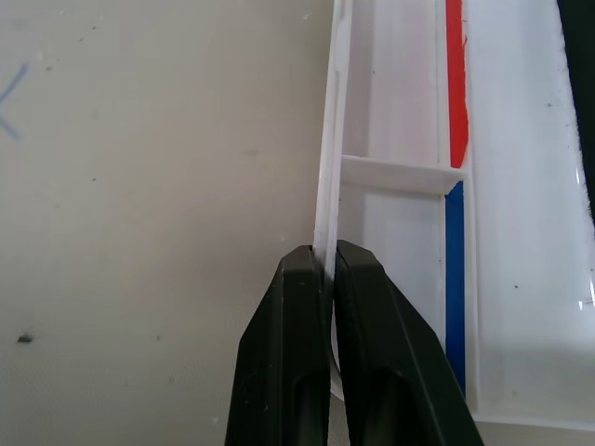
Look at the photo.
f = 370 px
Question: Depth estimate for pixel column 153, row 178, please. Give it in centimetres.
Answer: approx. 11.5 cm

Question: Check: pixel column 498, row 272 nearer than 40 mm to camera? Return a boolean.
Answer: false

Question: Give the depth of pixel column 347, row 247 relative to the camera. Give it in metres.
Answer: approx. 0.085 m

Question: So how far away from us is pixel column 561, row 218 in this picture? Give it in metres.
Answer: approx. 0.113 m

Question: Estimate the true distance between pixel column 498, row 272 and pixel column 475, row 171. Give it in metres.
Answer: approx. 0.032 m

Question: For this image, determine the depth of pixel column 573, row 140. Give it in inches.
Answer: approx. 4.7 in

